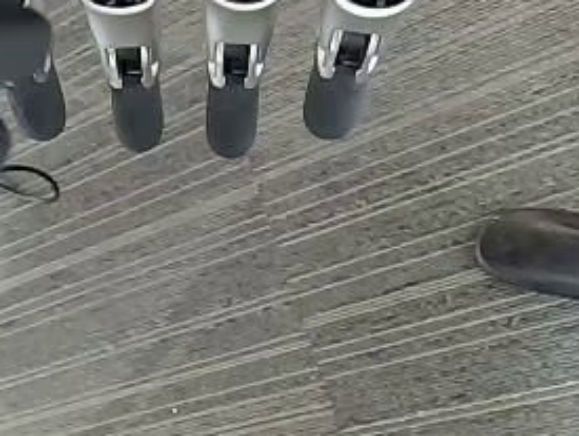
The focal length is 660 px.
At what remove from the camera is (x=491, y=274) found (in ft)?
2.000

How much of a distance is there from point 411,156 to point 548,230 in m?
0.128

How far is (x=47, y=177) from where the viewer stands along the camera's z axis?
2.356 feet

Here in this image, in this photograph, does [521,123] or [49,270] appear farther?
[49,270]

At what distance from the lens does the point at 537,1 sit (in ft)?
1.991

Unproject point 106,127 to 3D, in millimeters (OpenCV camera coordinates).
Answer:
(-197, -99, 700)

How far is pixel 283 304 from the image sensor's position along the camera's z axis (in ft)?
2.205

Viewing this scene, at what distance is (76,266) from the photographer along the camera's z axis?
2.353 feet

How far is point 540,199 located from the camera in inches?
24.41

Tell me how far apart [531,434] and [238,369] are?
0.269 metres

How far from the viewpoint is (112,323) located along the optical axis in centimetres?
71.3

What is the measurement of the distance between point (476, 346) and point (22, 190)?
50.0cm

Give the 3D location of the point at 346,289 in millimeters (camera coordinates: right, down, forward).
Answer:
(53, 69, 658)

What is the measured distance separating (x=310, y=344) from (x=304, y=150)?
7.53 inches

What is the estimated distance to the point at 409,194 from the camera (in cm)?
64.1

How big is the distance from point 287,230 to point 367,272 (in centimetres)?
8.6

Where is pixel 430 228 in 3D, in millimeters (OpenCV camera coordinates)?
(126, 10, 639)

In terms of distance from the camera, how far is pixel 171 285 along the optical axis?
2.282ft

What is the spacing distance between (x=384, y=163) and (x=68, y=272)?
36.1 centimetres
